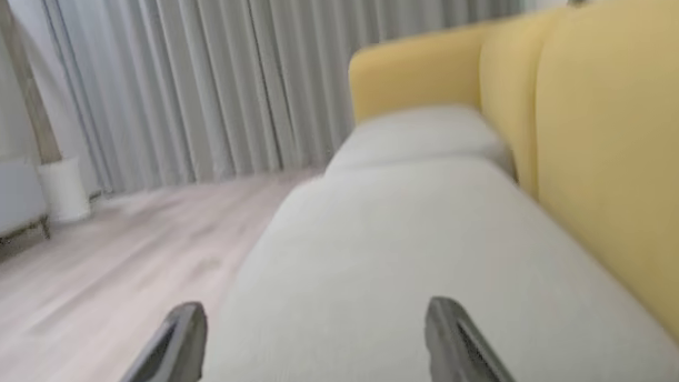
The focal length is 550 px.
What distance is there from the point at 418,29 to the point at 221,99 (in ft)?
4.351

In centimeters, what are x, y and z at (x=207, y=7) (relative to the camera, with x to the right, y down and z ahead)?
(-83.9, -114.9, 361.2)

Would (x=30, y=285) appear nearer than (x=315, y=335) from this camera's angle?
No

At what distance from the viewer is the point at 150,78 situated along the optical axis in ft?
12.364

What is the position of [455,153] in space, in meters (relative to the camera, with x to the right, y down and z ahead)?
(0.331, -0.103, 1.630)

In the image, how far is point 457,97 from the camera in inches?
104.85

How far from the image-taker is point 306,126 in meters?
3.708

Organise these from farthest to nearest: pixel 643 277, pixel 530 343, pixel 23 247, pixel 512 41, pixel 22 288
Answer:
pixel 23 247 > pixel 22 288 > pixel 512 41 > pixel 643 277 > pixel 530 343

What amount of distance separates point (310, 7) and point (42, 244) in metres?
2.098

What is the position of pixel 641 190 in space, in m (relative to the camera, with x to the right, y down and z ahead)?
(0.383, 0.001, 0.720)

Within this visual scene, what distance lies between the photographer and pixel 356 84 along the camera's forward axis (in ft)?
9.350

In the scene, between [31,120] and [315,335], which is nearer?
[315,335]

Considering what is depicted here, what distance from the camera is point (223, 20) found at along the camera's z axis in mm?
3619

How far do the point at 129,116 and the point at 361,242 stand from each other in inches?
132.79

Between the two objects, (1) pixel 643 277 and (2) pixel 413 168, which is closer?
(1) pixel 643 277

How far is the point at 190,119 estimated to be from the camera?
12.455 feet

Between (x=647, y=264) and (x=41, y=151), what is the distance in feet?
10.868

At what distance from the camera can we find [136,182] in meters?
3.950

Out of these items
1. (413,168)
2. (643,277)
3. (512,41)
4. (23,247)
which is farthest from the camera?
(23,247)

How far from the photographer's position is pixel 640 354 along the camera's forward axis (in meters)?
0.517

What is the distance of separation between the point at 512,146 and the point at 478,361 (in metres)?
1.678

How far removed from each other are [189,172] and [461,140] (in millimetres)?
2556

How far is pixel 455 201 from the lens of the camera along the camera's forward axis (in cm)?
104.7
